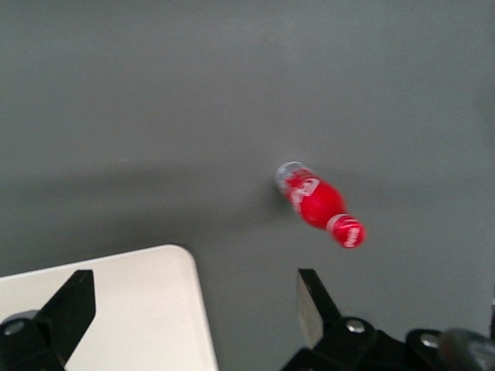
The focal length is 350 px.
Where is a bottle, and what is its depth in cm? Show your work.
Pixel: (317, 201)
Edge pixels: (307, 223), (334, 187)
Size in the image = sqrt((334 - 307)**2 + (223 - 187)**2) = 45 px
True size ~ 5.0 cm
Distance = focal length * true size / size in the image = 350 * 5.0 / 45 = 38.9 cm
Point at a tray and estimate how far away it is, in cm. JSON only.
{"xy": [121, 300], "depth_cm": 51.0}
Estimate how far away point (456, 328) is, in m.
0.583
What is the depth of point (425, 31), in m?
0.466
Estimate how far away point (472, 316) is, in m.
0.580
